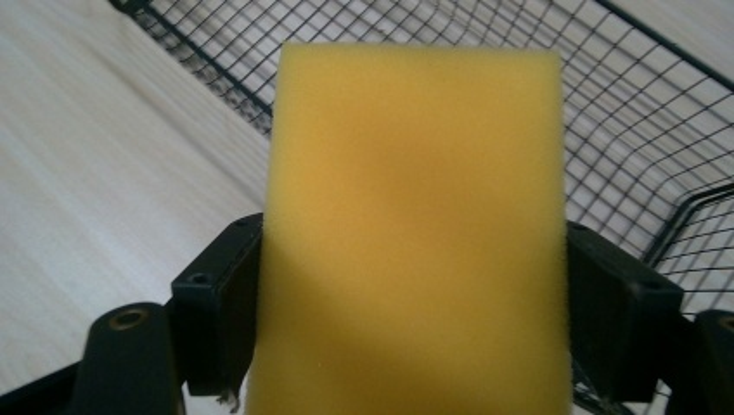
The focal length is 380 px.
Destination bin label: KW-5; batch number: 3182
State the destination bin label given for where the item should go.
The destination bin label is KW-5.
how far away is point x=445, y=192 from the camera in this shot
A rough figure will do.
0.08 m.
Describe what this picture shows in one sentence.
A black gripper holds a yellow rectangular sponge above a dark wire mesh basket on a light wood-grain surface.
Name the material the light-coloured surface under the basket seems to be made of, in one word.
Wood
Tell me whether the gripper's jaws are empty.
No, the jaws are not empty.
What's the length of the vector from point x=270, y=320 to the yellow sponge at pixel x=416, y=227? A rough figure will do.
0.03 m.
